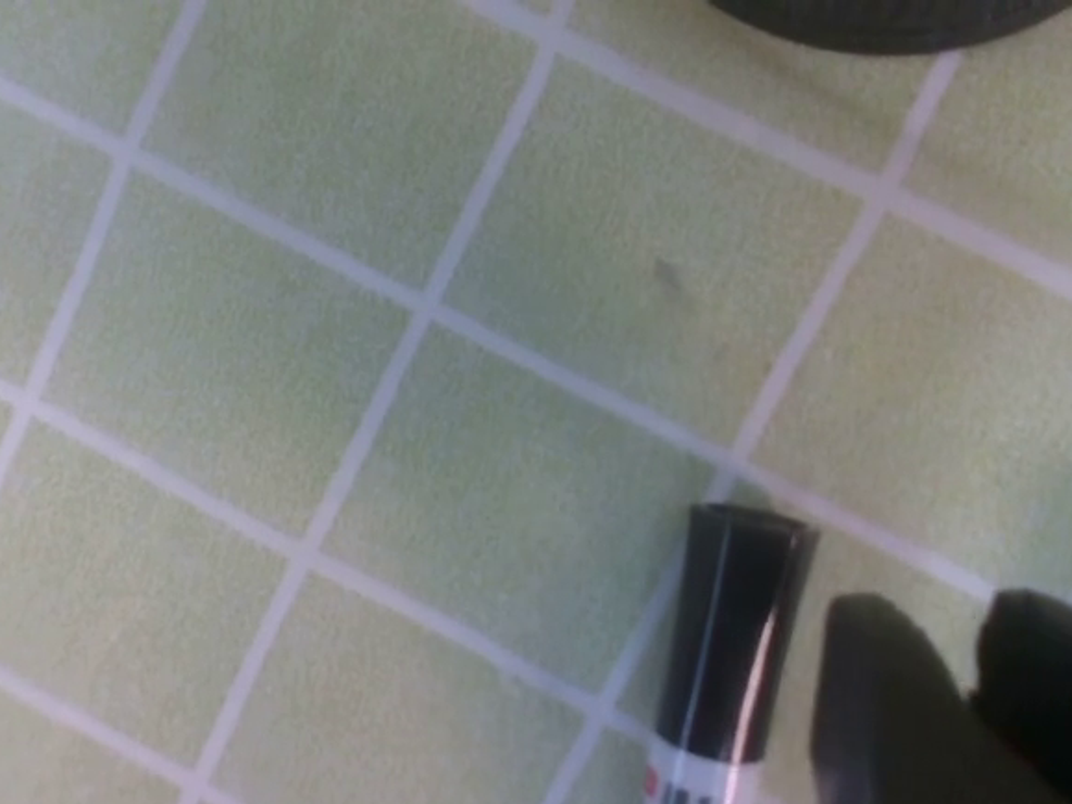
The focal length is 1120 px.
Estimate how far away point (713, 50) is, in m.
0.15
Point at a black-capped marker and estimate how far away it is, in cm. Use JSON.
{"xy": [748, 556], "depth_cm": 14.4}
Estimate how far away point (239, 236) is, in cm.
16.4
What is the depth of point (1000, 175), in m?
0.15
